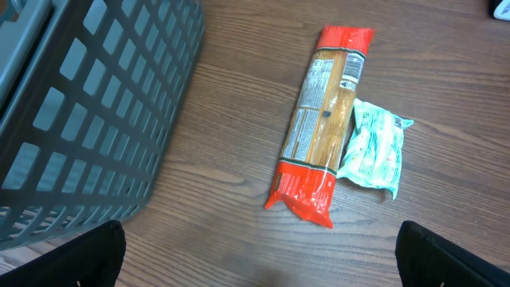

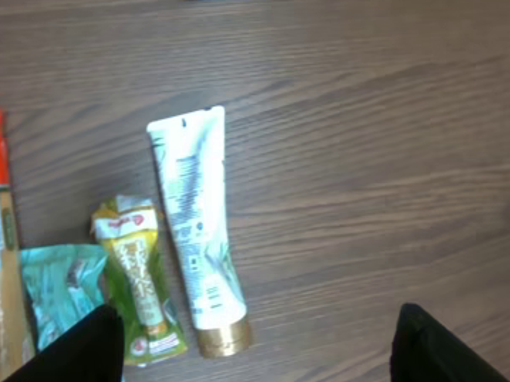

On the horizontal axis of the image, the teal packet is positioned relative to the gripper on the left.
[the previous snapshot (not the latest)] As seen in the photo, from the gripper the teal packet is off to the right.
